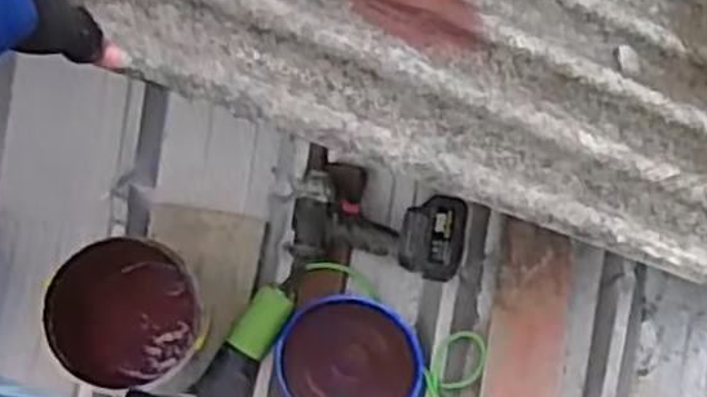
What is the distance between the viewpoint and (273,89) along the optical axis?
80.1cm

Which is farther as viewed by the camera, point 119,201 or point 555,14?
point 119,201

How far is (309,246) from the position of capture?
1395 millimetres

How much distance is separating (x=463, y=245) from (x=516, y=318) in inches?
5.71

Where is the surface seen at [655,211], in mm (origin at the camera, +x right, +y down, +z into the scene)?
(303, 13, 932)

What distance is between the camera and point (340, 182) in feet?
4.955

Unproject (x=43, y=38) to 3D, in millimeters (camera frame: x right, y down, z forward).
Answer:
(-216, -111, 695)

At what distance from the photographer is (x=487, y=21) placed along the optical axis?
0.904 meters

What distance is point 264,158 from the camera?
1525mm

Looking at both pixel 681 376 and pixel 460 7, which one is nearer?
pixel 460 7

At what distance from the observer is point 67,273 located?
4.370 feet

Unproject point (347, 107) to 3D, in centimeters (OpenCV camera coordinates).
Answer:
(-0.5, -7.9, 84.1)

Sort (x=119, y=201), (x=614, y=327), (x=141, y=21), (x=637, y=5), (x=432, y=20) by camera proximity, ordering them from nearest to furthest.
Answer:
(x=141, y=21) < (x=432, y=20) < (x=637, y=5) < (x=614, y=327) < (x=119, y=201)

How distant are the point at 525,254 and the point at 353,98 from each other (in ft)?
1.981

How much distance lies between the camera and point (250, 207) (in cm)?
152.2

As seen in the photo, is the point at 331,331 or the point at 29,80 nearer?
the point at 331,331

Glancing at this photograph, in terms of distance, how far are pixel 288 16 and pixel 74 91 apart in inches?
32.18

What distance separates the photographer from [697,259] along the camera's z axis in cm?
90.9

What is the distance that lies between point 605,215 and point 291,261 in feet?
2.208

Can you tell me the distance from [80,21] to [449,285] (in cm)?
82.8

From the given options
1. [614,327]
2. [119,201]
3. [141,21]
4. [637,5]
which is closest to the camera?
[141,21]

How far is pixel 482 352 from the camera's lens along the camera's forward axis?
1.369 m

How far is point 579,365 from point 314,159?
0.522m
